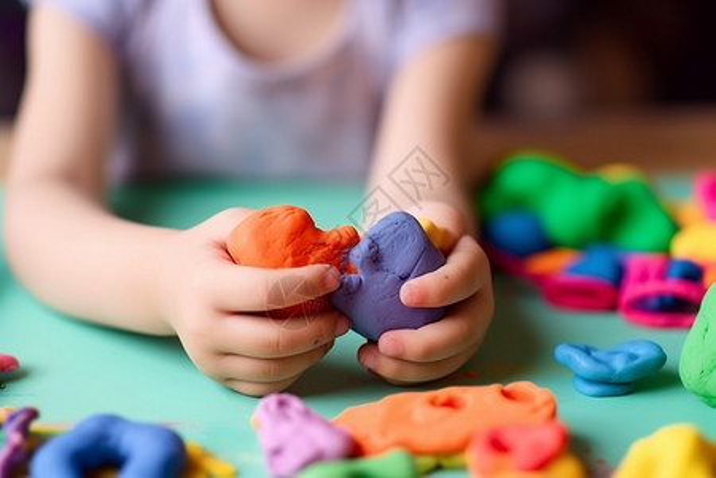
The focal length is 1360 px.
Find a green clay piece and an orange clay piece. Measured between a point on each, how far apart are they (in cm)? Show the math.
Green clay piece: at (578, 204), depth ~ 72.8 cm
Orange clay piece: at (444, 416), depth ~ 55.2 cm
Difference in the image plane ~ 12.3 cm
Depth difference = 72.8 - 55.2 = 17.6 cm
Straight-line distance = sqrt(difference in the image plane**2 + depth difference**2) = sqrt(12.3**2 + 17.6**2) = 21.5 cm
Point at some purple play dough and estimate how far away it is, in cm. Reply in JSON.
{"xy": [387, 278], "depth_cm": 56.9}
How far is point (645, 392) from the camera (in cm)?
59.6
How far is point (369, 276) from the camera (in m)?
0.567
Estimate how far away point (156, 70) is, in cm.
83.5
